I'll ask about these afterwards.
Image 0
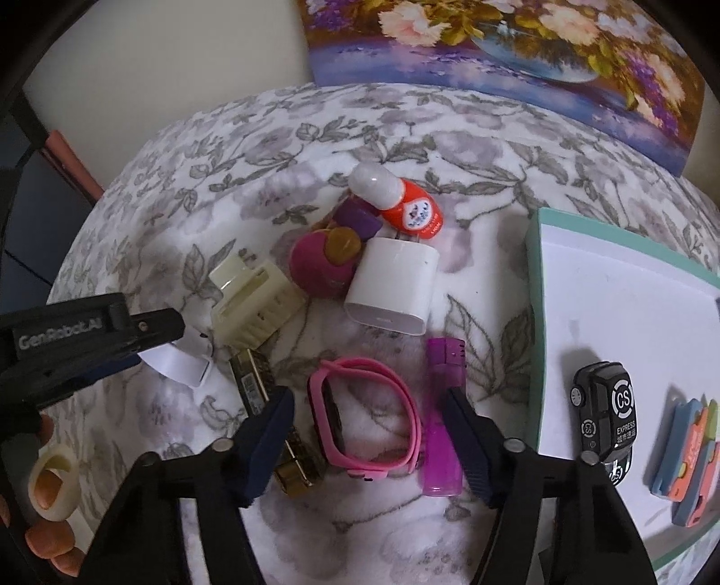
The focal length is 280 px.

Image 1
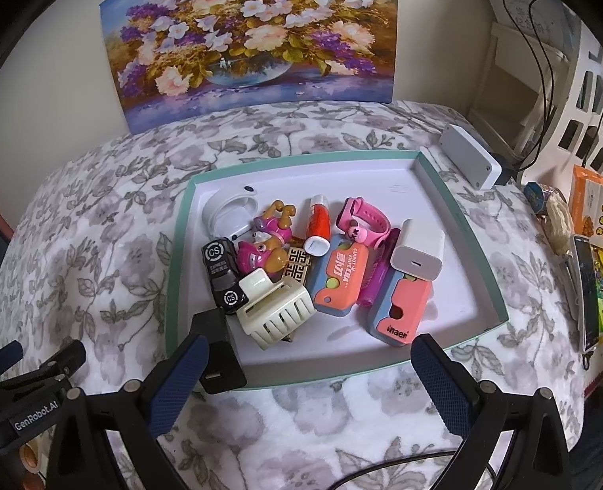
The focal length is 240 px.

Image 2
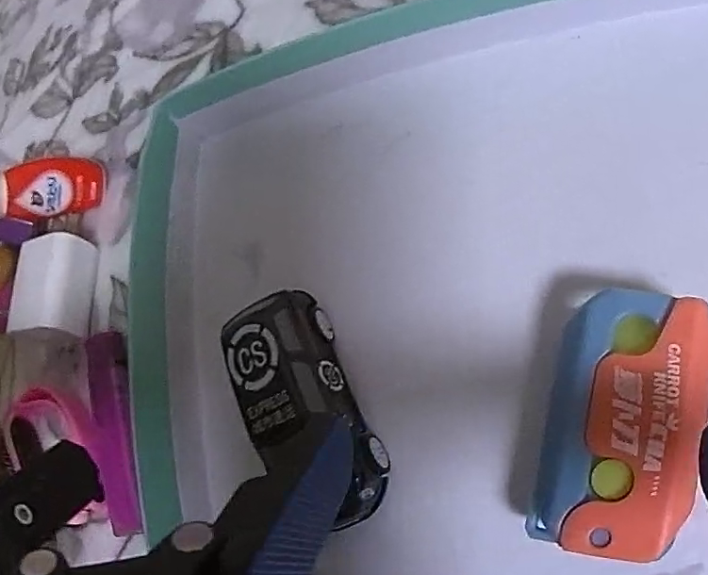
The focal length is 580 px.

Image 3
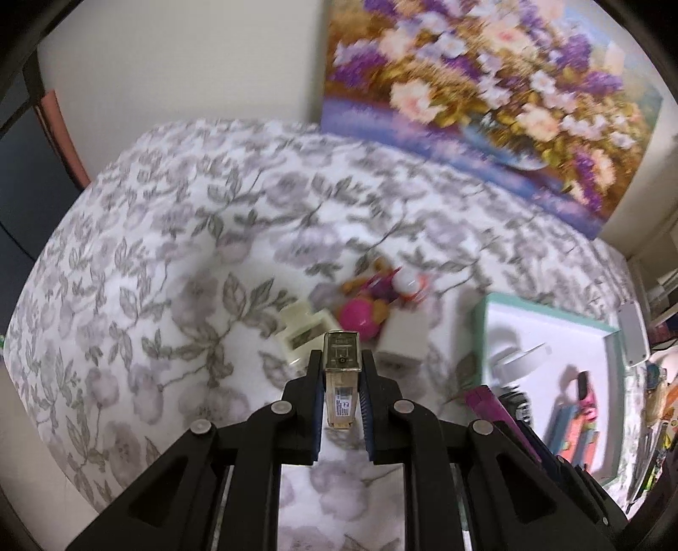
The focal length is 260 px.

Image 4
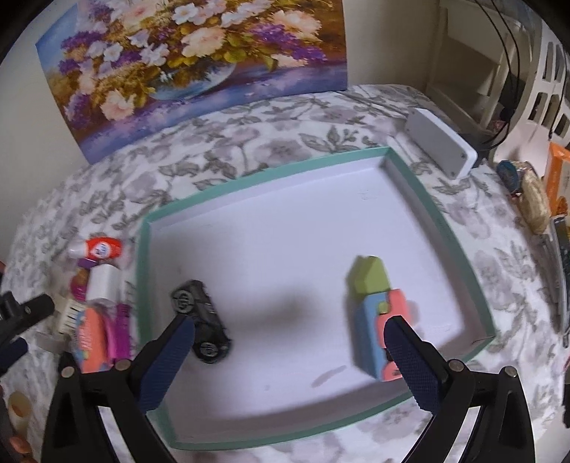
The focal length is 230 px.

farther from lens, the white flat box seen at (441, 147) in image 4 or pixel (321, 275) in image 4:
the white flat box seen at (441, 147) in image 4
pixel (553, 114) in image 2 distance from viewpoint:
179 millimeters
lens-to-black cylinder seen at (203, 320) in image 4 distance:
158 millimeters
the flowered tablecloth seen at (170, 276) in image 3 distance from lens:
255 millimeters
